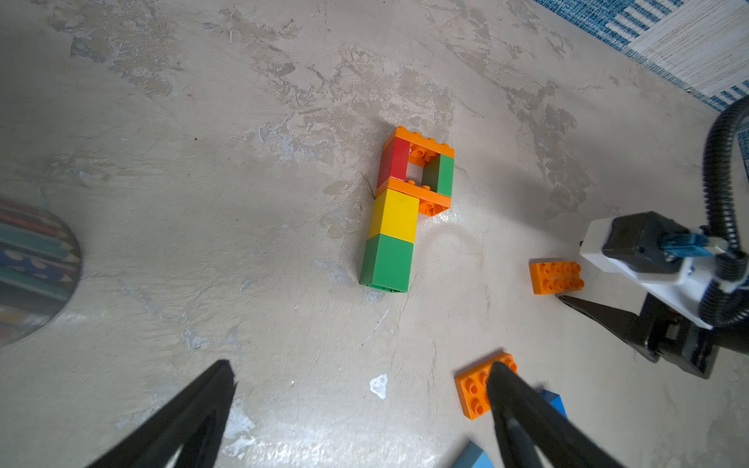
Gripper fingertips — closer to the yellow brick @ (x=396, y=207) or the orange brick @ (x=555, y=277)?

yellow brick

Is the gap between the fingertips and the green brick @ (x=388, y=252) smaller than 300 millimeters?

Yes

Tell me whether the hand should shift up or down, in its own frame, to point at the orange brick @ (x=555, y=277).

Down

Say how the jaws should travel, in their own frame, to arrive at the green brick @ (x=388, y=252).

Right by 21 millimeters / down by 25 millimeters / forward by 119 millimeters

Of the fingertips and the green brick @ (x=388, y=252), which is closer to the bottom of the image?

The fingertips

